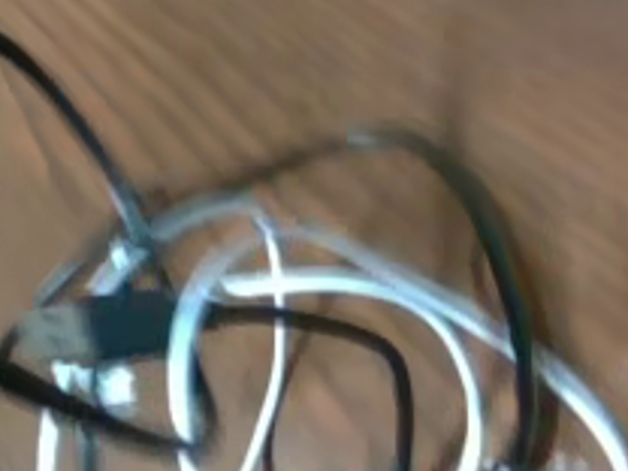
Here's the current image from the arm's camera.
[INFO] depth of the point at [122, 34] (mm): 389
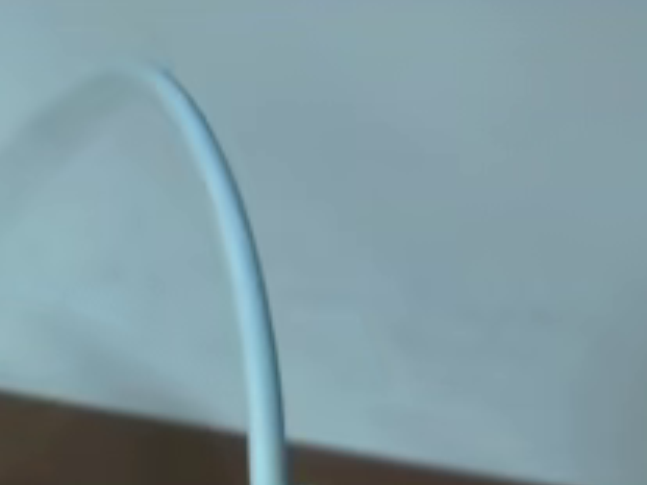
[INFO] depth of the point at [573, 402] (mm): 603
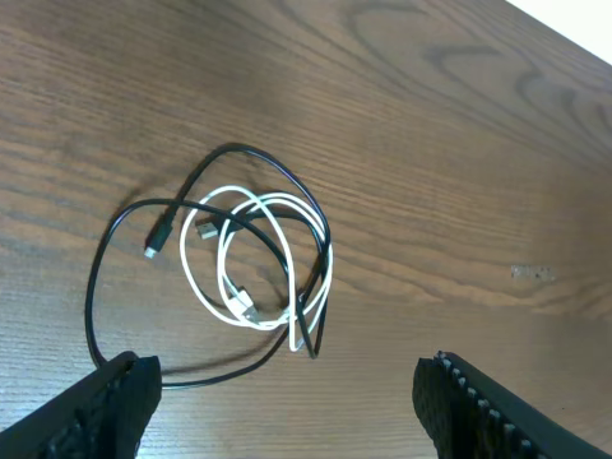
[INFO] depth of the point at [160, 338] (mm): 293
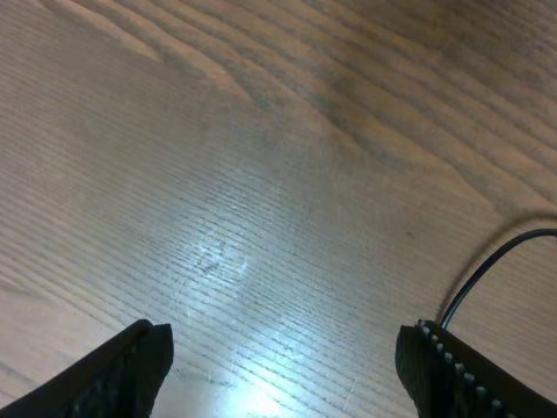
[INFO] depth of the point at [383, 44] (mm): 216
